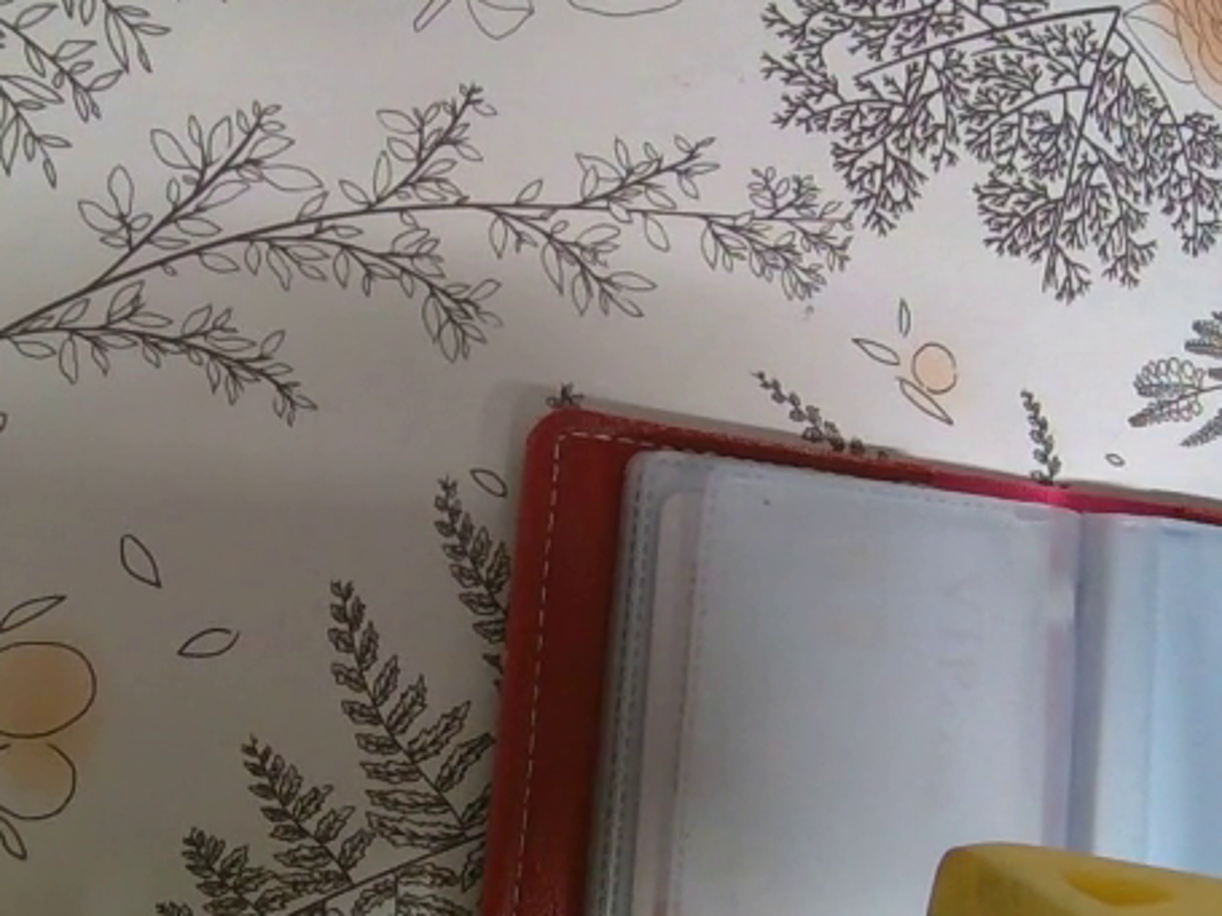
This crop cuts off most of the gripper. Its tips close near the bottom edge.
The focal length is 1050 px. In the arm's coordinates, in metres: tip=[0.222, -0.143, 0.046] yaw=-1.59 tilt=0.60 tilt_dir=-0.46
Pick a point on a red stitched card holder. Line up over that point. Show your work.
Red stitched card holder: pixel (584, 449)
Spot straight below the gripper: (411, 812)
Offset right in the picture ≈ 0.022 m
Offset up in the picture ≈ 0.044 m
Picture right, in the arm's axes = (cos(yaw), sin(yaw)) = (cos(-1.59), sin(-1.59)) = (-0.019, -1.000)
Picture up, in the arm's axes = (-sin(yaw), cos(yaw)) = (1.000, -0.019)
Move = offset right · picture right + offset up · picture up = 0.022 · (-0.019, -1.000) + 0.044 · (1.000, -0.019) = (0.044, -0.023) m
New position = tip + move = (0.222, -0.143) + (0.044, -0.023) = (0.266, -0.166) m
Distance to move = √(0.044² + (-0.023)²) = 0.050 m
Lined up before the move (within 0.02 m)? 0.050 ≥ 0.02, so no
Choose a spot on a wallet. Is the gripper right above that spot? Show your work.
Wallet: pixel (804, 670)
Spot straight below the gripper: (411, 812)
Offset right in the picture ≈ 0.054 m
Offset up in the picture ≈ 0.015 m
Picture right, in the arm's axes = (cos(yaw), sin(yaw)) = (cos(-1.59), sin(-1.59)) = (-0.019, -1.000)
Picture up, in the arm's axes = (-sin(yaw), cos(yaw)) = (1.000, -0.019)
Move = offset right · picture right + offset up · picture up = 0.054 · (-0.019, -1.000) + 0.015 · (1.000, -0.019) = (0.014, -0.054) m
New position = tip + move = (0.222, -0.143) + (0.014, -0.054) = (0.236, -0.197) m
Distance to move = √(0.014² + (-0.054)²) = 0.056 m
Lined up (within 0.02 m)? 0.056 ≥ 0.02, so no
